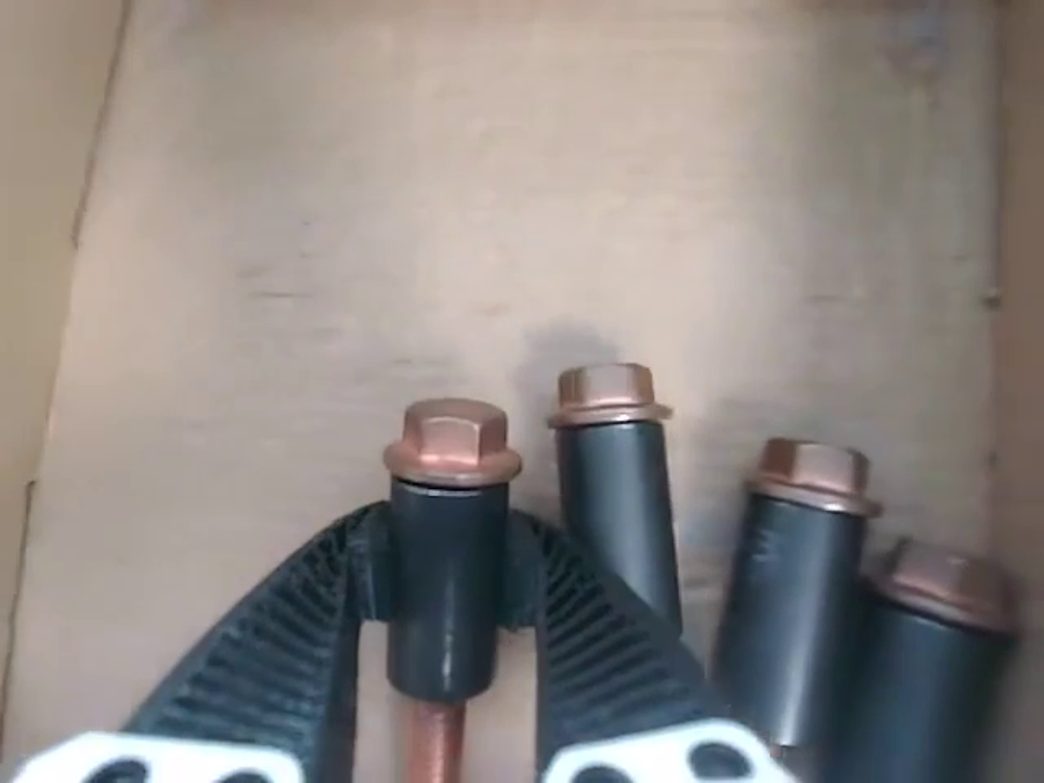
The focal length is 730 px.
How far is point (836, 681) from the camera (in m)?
0.12
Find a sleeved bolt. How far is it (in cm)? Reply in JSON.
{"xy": [452, 449], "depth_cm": 11.1}
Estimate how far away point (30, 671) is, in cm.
16.2
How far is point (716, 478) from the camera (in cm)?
14.0
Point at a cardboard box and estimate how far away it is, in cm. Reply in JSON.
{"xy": [327, 196], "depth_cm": 16.0}
